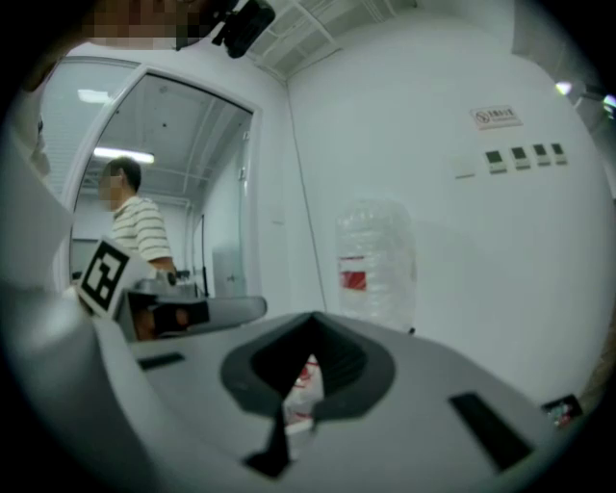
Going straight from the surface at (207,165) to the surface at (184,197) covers 134.6 centimetres.
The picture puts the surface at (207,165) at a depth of 227.3 centimetres.
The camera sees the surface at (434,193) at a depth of 44.0 centimetres.
